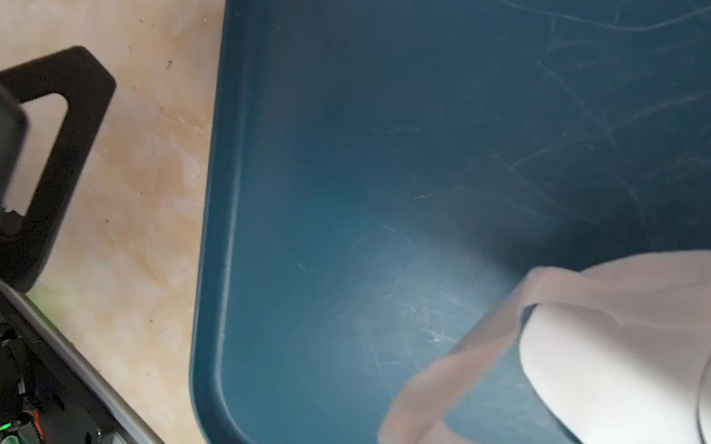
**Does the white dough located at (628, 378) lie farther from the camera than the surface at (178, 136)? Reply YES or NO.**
NO

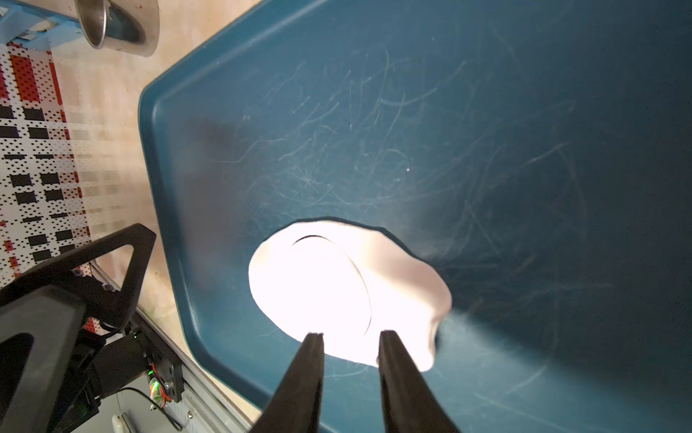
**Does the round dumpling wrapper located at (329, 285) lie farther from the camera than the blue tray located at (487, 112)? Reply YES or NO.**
YES

